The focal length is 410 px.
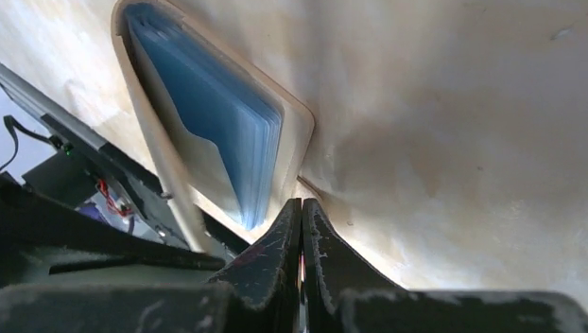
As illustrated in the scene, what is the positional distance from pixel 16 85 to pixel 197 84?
1.758ft

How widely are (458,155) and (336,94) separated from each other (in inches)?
1.43

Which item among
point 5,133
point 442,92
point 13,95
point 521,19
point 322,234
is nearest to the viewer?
point 521,19

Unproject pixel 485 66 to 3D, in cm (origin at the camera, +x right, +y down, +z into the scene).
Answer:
(3.7, -1.9, 7.5)

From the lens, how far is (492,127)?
83 mm

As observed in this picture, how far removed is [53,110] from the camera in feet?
1.527

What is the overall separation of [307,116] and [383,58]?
1.52 inches

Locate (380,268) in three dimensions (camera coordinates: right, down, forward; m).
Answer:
(0.035, 0.040, 0.163)

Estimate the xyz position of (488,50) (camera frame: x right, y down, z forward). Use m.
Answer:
(0.036, -0.021, 0.073)

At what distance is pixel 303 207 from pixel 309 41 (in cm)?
5.4

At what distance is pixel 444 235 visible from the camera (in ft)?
0.390

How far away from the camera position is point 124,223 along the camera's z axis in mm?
529

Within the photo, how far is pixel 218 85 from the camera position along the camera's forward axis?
0.434ft

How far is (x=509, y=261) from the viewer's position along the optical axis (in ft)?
0.350

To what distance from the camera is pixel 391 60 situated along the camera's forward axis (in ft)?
0.295

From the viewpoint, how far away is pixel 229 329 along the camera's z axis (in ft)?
0.117

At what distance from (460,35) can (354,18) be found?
2.5cm

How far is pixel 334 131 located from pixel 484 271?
0.060 metres

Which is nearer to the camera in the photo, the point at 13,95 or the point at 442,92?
the point at 442,92

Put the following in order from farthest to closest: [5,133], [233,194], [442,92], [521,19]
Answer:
[5,133], [233,194], [442,92], [521,19]

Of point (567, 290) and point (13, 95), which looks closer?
point (567, 290)

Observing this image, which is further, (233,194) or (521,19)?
(233,194)

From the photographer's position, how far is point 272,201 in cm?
16.6
